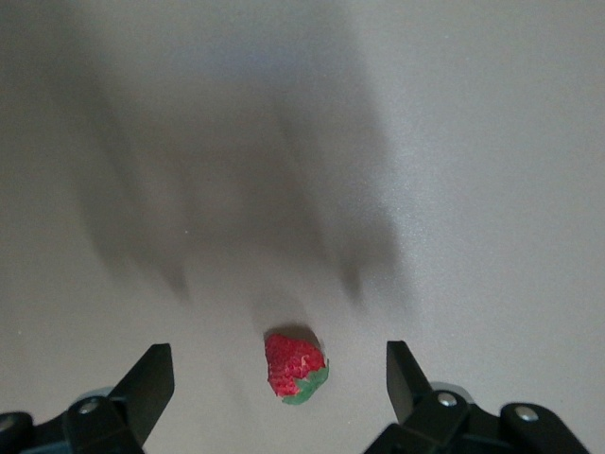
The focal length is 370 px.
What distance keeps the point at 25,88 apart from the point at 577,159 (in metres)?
0.268

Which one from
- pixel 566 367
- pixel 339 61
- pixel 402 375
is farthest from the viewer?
pixel 566 367

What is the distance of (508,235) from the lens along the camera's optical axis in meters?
0.179

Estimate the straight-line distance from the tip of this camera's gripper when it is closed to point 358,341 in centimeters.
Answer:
5.0

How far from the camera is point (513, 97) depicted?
0.167 m

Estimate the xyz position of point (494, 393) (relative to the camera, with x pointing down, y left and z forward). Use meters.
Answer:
(0.089, -0.103, 0.196)

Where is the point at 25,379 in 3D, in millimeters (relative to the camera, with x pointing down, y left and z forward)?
(87, 160, 208)

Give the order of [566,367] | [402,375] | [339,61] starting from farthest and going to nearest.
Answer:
[566,367]
[339,61]
[402,375]

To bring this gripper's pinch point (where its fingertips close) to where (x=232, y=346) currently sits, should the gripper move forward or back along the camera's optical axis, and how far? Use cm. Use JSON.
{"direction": "forward", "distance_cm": 3.5}

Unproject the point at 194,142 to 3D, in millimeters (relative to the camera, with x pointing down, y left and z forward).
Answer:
(-42, 54, 179)

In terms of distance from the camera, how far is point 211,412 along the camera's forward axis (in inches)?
8.17

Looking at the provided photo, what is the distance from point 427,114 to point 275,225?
3.54 inches

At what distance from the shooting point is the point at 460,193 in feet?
0.579

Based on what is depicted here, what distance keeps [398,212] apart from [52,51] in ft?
0.602

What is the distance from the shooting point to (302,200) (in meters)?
0.182

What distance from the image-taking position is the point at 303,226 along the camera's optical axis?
0.185 m

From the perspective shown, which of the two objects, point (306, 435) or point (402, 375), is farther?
point (306, 435)

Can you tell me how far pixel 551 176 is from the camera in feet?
0.568

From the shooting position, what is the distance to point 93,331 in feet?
0.660

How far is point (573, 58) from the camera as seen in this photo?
16.3cm

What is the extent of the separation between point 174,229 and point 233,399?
0.101 metres

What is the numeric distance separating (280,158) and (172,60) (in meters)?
0.068

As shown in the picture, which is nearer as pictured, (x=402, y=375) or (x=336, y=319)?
(x=402, y=375)

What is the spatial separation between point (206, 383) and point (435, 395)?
0.140 metres

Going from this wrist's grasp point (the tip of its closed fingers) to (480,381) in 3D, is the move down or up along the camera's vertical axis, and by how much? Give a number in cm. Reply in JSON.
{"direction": "down", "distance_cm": 2.3}

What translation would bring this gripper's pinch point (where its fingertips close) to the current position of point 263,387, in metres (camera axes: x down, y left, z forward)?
(0.029, 0.012, 0.039)

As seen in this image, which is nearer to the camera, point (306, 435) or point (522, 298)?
point (522, 298)
